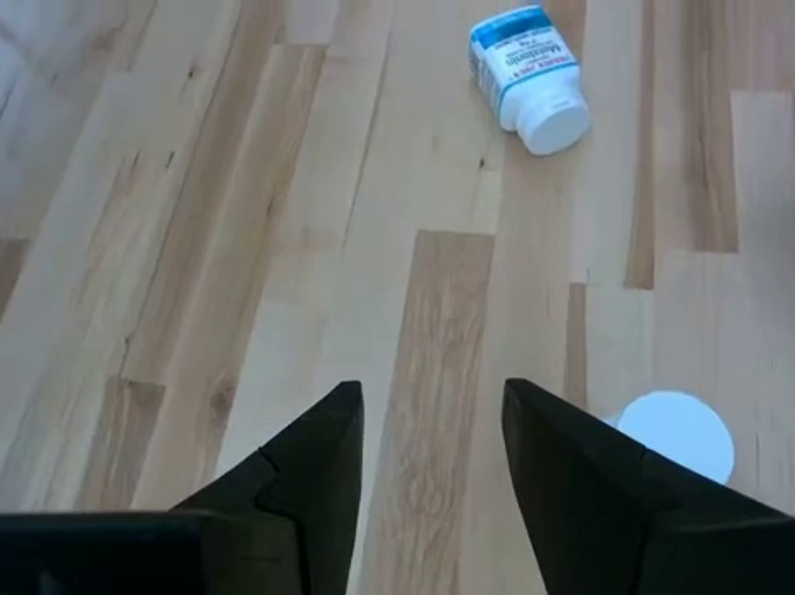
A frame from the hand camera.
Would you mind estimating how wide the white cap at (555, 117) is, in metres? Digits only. 0.039
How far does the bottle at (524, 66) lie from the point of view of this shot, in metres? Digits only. 0.315
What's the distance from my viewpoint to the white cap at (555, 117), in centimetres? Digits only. 30.8
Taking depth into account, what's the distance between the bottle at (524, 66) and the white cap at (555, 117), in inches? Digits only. 1.4
